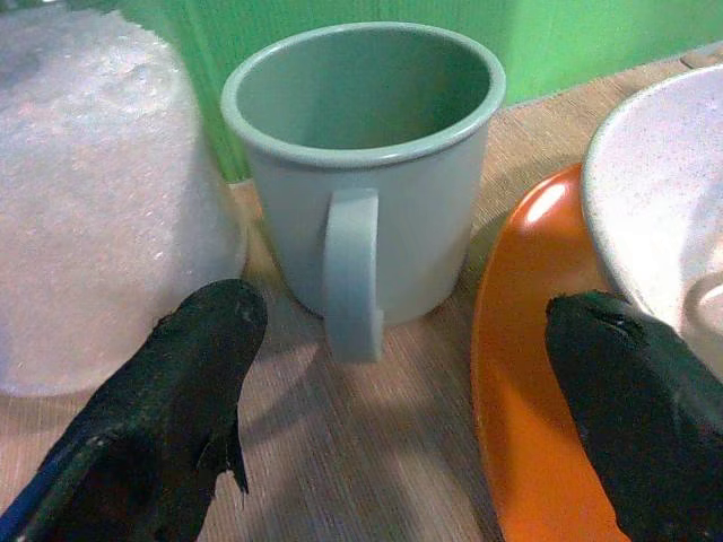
The cup at pixel column 359, row 119 — depth in millimeters? Answer in a sentence.
=> I'd estimate 173 mm.
In the real world, how long is the cup at pixel column 359, row 119 in millimeters? Tell me briefly.
=> Approximately 102 mm.
Hey, how wide's the cup at pixel column 359, row 119 in millimeters? Tell me briefly.
=> 72 mm
